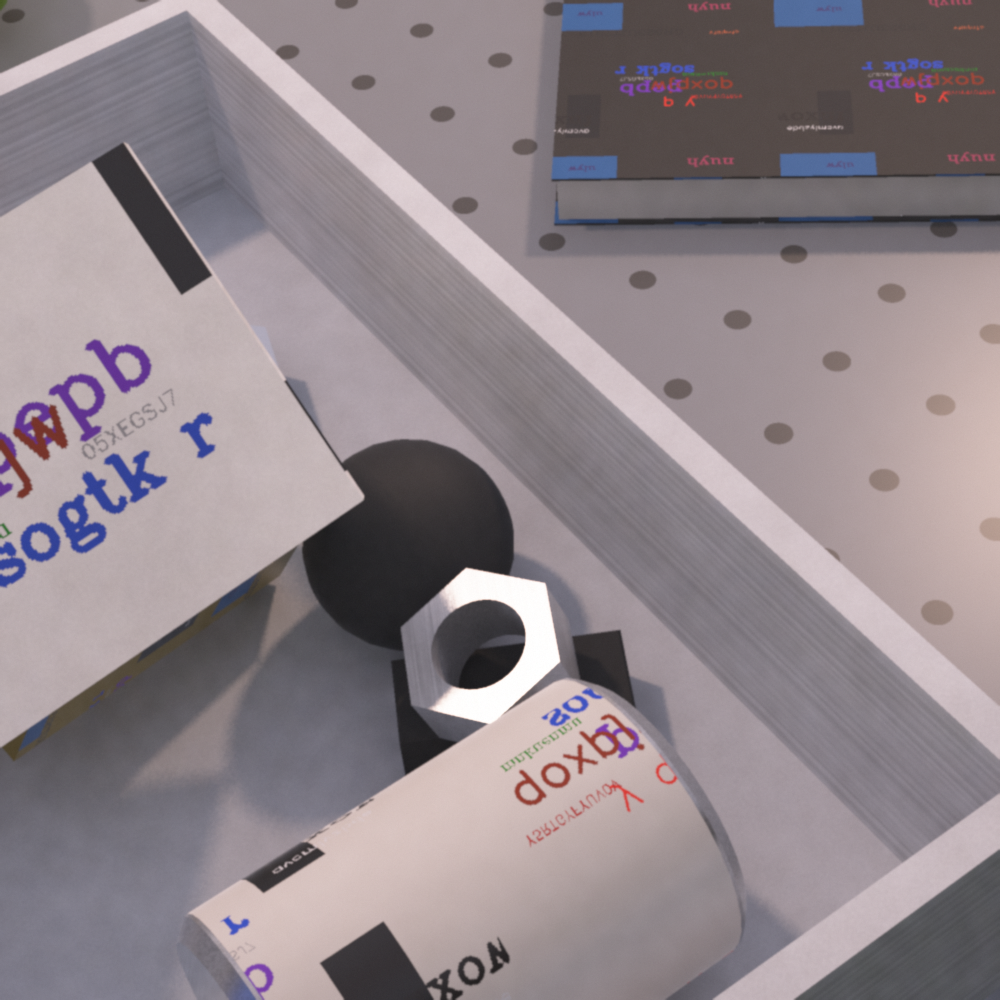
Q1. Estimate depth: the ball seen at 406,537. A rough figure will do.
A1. About 52 cm.

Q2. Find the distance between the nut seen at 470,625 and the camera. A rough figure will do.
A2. About 52 cm.

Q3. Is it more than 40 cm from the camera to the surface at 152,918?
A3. Yes.

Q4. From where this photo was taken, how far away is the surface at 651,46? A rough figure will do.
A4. About 70 cm.

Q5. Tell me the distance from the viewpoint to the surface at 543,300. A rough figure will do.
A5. About 55 cm.

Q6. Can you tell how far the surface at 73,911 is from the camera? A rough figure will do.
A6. About 52 cm.

